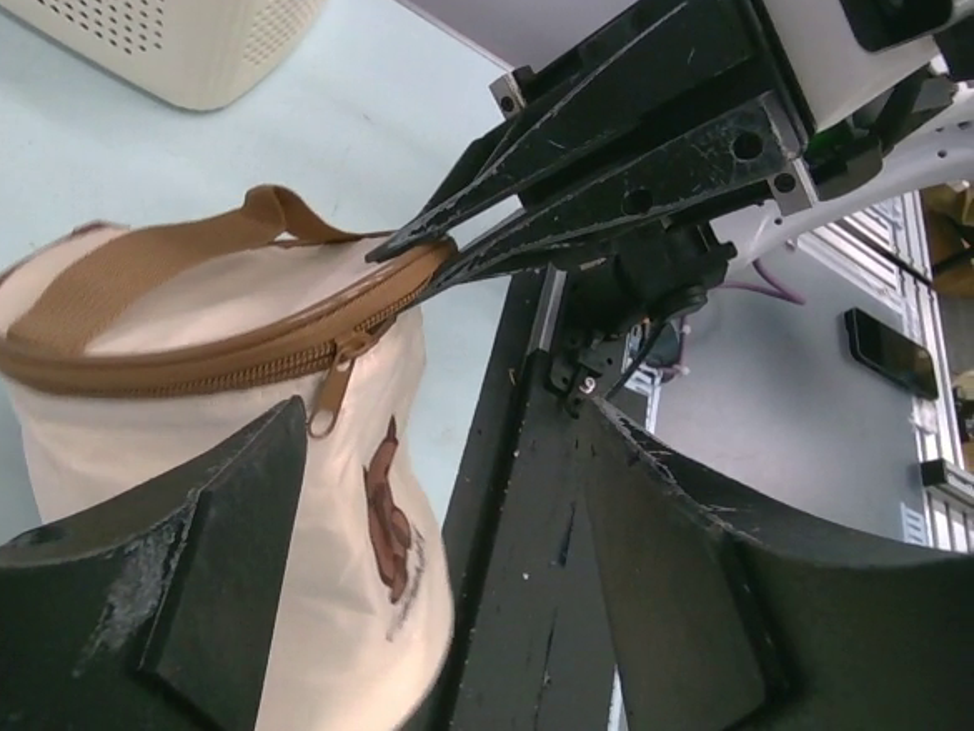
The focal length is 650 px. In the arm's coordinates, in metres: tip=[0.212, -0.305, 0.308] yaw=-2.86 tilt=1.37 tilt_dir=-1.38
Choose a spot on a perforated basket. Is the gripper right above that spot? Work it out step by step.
Perforated basket: at (187, 14)
Going straight down, the gripper lands at: (352, 480)
Gap right in the picture ≈ -0.092 m
Gap up in the picture ≈ 0.318 m
Picture right, in the arm's axes = (cos(yaw), sin(yaw)) = (cos(-2.86), sin(-2.86)) = (-0.961, -0.278)
Picture up, in the arm's axes = (-sin(yaw), cos(yaw)) = (0.278, -0.961)
Move = gap right × picture right + gap up × picture up = -0.092 × (-0.961, -0.278) + 0.318 × (0.278, -0.961) = (0.177, -0.280) m
Target = tip + move = (0.212, -0.305) + (0.177, -0.280) = (0.389, -0.585) m
Distance to move = √(0.177² + (-0.280)²) = 0.331 m
Lined up (within 0.02 m)? 0.331 ≥ 0.02, so no
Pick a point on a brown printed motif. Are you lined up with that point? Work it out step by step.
Brown printed motif: at (387, 523)
Going straight down, the gripper lands at: (352, 480)
Gap right in the picture ≈ 0.023 m
Gap up in the picture ≈ -0.007 m
Picture right, in the arm's axes = (cos(yaw), sin(yaw)) = (cos(-2.86), sin(-2.86)) = (-0.961, -0.278)
Picture up, in the arm's axes = (-sin(yaw), cos(yaw)) = (0.278, -0.961)
Move = gap right × picture right + gap up × picture up = 0.023 × (-0.961, -0.278) + (-0.007) × (0.278, -0.961) = (-0.024, 0.000) m
Target = tip + move = (0.212, -0.305) + (-0.024, 0.000) = (0.188, -0.305) m
Distance to move = √((-0.024)² + 0.000²) = 0.024 m
Lined up (within 0.02 m)? 0.024 ≥ 0.02, so no
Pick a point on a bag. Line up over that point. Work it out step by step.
Bag: at (139, 343)
Going straight down, the gripper lands at: (352, 480)
Gap right in the picture ≈ -0.068 m
Gap up in the picture ≈ 0.031 m
Picture right, in the arm's axes = (cos(yaw), sin(yaw)) = (cos(-2.86), sin(-2.86)) = (-0.961, -0.278)
Picture up, in the arm's axes = (-sin(yaw), cos(yaw)) = (0.278, -0.961)
Move = gap right × picture right + gap up × picture up = -0.068 × (-0.961, -0.278) + 0.031 × (0.278, -0.961) = (0.074, -0.011) m
Target = tip + move = (0.212, -0.305) + (0.074, -0.011) = (0.286, -0.316) m
Distance to move = √(0.074² + (-0.011)²) = 0.075 m
Lined up before moving (within 0.02 m)? 0.075 ≥ 0.02, so no
